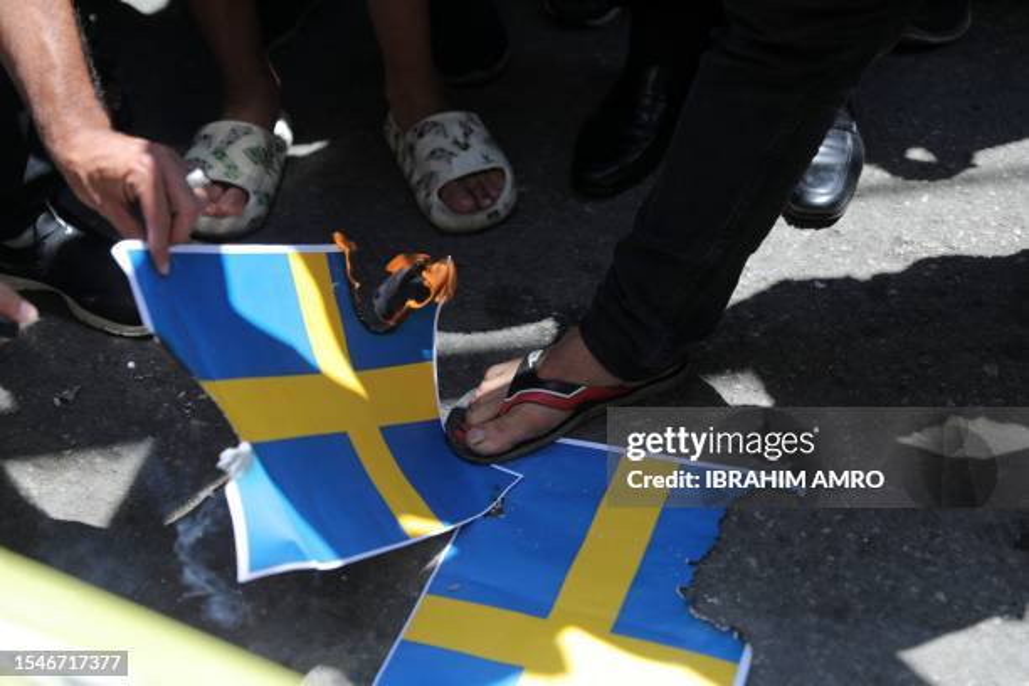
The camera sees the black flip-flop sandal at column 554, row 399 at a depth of 175.3 cm.
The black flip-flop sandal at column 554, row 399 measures 9.3 cm across.
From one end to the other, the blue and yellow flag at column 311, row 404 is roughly 39.2 cm.
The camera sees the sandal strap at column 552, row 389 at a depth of 175.1 cm.
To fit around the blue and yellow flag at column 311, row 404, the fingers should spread 26.6 cm.
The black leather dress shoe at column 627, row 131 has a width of 9.9 cm.
